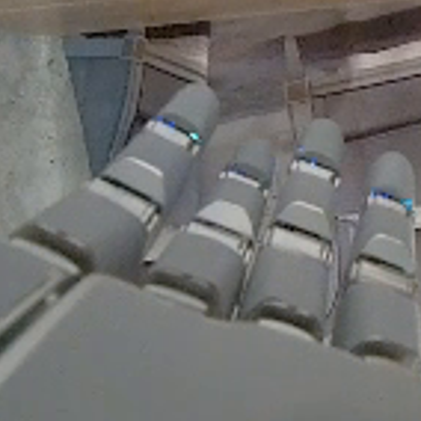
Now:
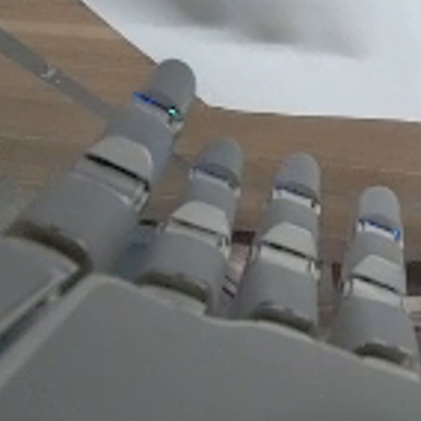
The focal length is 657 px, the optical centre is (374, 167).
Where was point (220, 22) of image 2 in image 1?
out of view
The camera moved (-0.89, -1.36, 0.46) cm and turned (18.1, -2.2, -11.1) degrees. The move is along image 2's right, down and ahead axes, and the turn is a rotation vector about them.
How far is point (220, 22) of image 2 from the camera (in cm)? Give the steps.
In image 1: out of view, so can't triangulate
Depth by eye ≈ 22.8 cm
